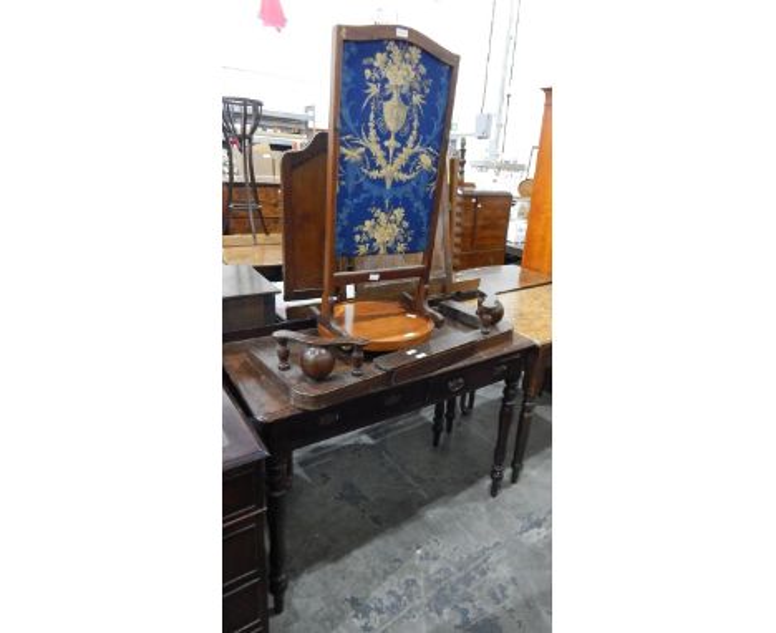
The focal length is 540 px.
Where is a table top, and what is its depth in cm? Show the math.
Location: (279, 401)
Edge pixels: (236, 385), (531, 345)
Apparent span = sqrt((531 - 236)**2 + (385 - 345)**2) = 298 px
True span ~ 87.0 cm
Distance from the camera = focal length * true span / apparent span = 540 * 87.0 / 298 = 157.7 cm
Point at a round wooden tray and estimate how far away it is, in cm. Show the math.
Location: (380, 323)
Edge pixels: (319, 323), (431, 330)
Apparent span = sqrt((431 - 319)**2 + (330 - 323)**2) = 112 px
True span ~ 39.7 cm
Distance from the camera = focal length * true span / apparent span = 540 * 39.7 / 112 = 191.4 cm
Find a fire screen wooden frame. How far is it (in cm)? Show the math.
Location: (357, 151)
Edge pixels: (334, 330), (400, 28)
Apparent span = sqrt((400 - 334)**2 + (330 - 28)**2) = 309 px
True span ~ 94.6 cm
Distance from the camera = focal length * true span / apparent span = 540 * 94.6 / 309 = 165.3 cm
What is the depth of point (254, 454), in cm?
132.1
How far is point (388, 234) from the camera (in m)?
1.880
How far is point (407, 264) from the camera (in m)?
1.984
